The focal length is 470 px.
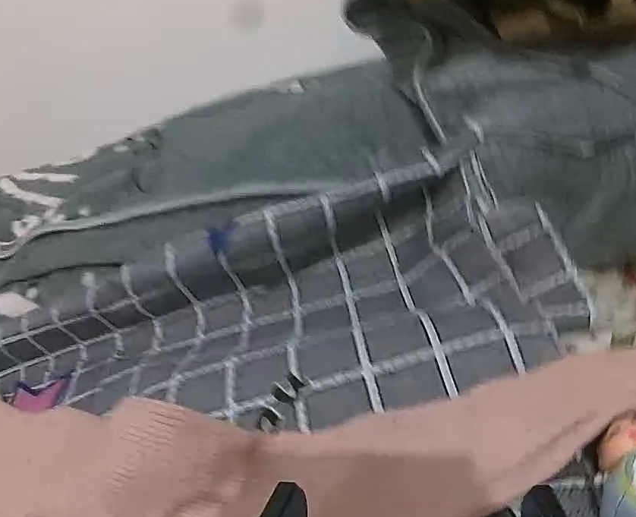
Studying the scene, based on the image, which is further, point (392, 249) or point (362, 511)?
point (392, 249)

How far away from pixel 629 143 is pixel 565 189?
7.4 centimetres

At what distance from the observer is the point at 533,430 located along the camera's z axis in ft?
0.61

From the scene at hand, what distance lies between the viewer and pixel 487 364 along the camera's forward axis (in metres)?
0.24

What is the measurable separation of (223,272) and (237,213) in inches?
1.84

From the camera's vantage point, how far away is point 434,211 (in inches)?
13.67

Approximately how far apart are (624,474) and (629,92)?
316 millimetres

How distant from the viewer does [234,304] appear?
0.39 metres

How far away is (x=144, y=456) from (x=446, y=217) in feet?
0.85

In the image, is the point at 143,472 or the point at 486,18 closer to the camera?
the point at 143,472

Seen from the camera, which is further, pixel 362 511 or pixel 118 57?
pixel 118 57

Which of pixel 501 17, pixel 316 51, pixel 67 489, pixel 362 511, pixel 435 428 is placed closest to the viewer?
pixel 362 511

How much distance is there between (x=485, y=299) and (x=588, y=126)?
6.50 inches

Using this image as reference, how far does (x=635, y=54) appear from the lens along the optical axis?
30.7cm

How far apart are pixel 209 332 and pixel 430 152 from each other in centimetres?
22.3

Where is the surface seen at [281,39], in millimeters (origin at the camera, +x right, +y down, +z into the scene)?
(-71, -353, 692)

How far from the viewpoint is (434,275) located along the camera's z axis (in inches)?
13.42

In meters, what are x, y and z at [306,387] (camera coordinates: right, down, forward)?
(-0.007, 0.074, 0.266)

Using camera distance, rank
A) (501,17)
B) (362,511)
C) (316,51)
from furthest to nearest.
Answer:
(316,51) → (501,17) → (362,511)

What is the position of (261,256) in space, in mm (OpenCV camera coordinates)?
(-43, -2, 361)

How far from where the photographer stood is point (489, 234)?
317mm

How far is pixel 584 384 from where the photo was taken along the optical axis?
0.678ft

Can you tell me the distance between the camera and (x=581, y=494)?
0.497 ft
